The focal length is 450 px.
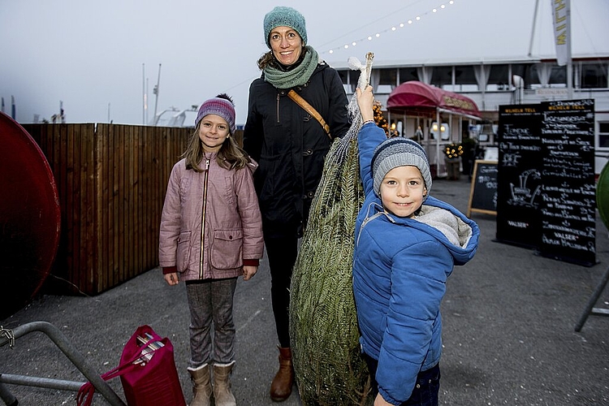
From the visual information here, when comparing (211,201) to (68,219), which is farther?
(68,219)

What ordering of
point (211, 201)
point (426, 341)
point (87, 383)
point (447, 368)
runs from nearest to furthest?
point (426, 341) < point (87, 383) < point (211, 201) < point (447, 368)

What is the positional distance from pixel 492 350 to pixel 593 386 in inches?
25.3

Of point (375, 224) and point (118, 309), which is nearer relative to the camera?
point (375, 224)

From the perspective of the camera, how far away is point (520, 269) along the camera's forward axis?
5.36 metres

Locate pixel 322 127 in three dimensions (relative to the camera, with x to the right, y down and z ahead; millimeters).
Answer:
(94, -386, 2303)

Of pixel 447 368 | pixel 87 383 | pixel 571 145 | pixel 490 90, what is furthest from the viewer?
pixel 490 90

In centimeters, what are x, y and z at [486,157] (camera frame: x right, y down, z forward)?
(424, -107, 1041)

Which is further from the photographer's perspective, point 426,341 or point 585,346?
point 585,346

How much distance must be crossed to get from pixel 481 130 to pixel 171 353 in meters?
22.6

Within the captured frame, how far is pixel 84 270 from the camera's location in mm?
4254

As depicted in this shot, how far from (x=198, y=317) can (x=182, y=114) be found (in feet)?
48.9

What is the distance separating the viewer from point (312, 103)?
2.29 m

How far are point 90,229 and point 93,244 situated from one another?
142 millimetres

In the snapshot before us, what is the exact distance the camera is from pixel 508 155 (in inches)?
263

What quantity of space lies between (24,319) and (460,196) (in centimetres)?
1037

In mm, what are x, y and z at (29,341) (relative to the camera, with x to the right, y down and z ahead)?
(-2038, 1026, 3320)

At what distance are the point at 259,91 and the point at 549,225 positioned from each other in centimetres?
492

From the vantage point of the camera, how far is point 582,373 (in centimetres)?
289

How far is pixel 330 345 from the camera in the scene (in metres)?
1.74

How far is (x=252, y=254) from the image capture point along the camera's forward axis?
2375mm

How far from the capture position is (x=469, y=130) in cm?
2198

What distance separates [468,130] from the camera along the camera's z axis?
22.5 metres
